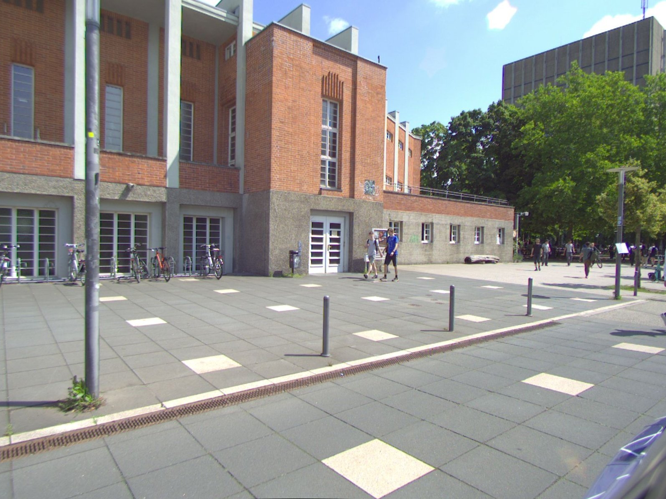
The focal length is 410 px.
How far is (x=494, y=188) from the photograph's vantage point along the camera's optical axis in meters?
48.9

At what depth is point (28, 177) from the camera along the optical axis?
38.6 ft

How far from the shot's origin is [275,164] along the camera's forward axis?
15106mm

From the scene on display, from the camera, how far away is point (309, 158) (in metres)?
16.1

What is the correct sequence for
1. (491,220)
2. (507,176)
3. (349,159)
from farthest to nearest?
1. (507,176)
2. (491,220)
3. (349,159)

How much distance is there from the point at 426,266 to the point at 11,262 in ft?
60.7

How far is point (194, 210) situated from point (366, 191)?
7.33m

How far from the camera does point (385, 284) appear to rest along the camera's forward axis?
1375 centimetres

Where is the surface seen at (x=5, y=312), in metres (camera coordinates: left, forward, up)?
(6.12, 7.29, -1.13)

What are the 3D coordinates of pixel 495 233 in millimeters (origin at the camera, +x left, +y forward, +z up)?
(-11753, 31007, 1139)

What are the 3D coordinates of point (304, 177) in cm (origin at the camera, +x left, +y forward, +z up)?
(112, 1595, 269)

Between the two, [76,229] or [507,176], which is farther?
[507,176]

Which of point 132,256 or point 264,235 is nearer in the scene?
point 132,256

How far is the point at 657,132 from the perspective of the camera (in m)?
42.5

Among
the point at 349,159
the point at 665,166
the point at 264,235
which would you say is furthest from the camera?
the point at 665,166

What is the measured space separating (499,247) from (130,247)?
26201 mm

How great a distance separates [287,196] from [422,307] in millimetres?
7630

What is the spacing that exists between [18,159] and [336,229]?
11.3 m

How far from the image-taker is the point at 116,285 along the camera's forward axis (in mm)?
11190

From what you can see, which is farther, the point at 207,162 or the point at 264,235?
the point at 207,162

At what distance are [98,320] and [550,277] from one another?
743 inches

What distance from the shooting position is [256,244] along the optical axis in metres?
15.7

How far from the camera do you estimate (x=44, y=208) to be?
12.7 metres
